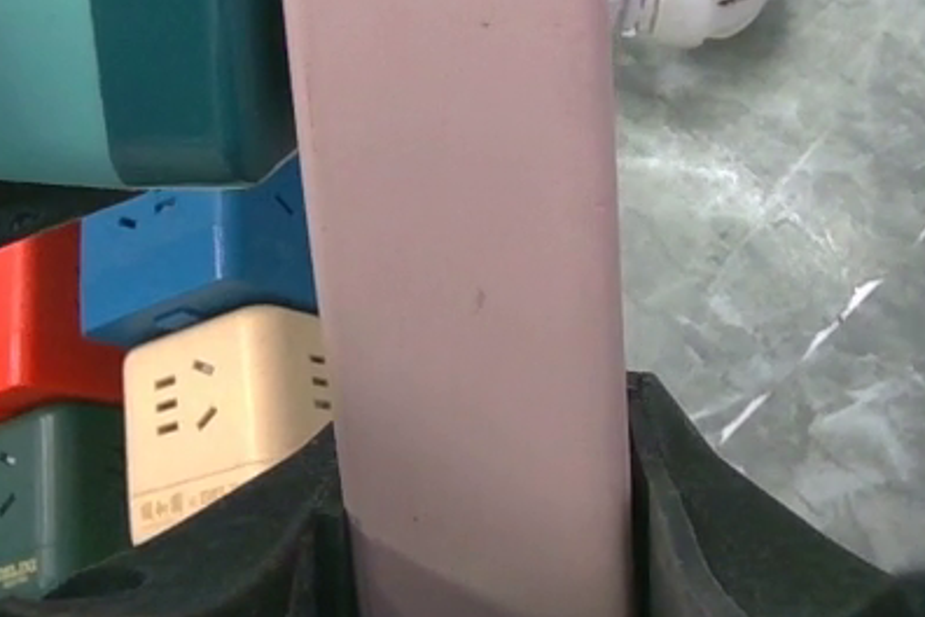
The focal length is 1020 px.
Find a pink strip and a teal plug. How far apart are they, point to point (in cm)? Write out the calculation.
Pink strip: at (454, 132), depth ≈ 8.3 cm
Teal plug: at (1, 26), depth ≈ 7.5 cm
Gap across the image ≈ 3.3 cm
Depth gap = 8.3 − 7.5 = 0.8 cm
Straight-line distance = √(gap across the image² + depth gap²) = √(3.3² + 0.8²) = 3.4 cm
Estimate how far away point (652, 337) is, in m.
0.277
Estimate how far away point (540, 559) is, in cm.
9.2
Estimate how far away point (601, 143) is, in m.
0.086
